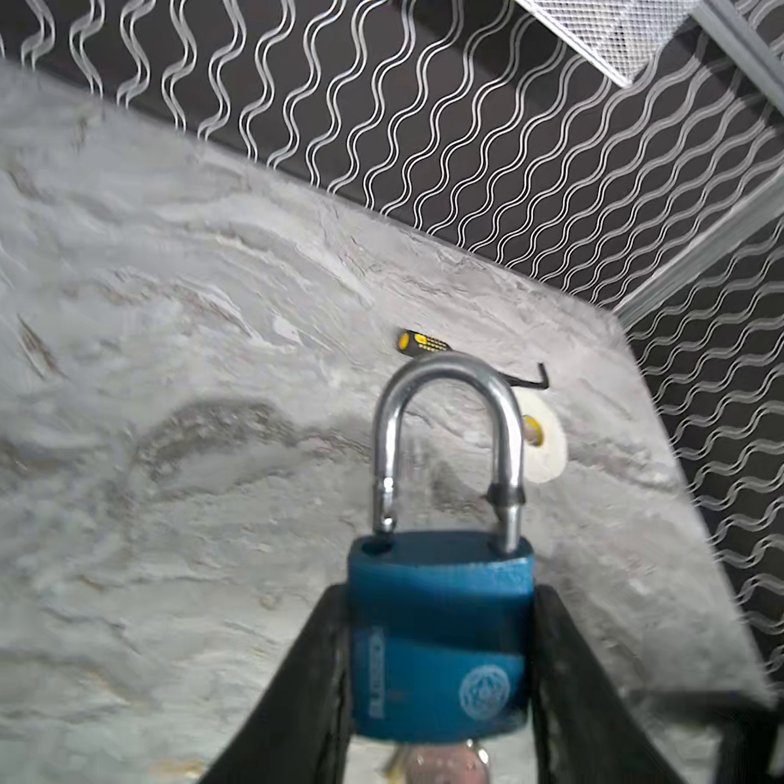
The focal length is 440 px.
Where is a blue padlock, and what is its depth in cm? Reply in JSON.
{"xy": [440, 589], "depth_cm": 8.3}
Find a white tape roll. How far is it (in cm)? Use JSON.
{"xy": [544, 434], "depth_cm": 56.7}
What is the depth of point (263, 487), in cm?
35.7
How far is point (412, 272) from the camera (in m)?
0.605
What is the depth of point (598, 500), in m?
0.573
